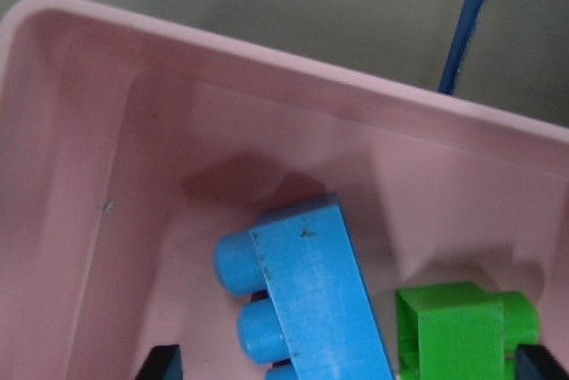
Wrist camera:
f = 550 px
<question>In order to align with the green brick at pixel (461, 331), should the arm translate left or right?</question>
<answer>right</answer>
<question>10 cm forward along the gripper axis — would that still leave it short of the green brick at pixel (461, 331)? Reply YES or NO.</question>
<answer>NO</answer>
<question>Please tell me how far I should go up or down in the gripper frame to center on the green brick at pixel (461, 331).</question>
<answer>2.4 cm down</answer>
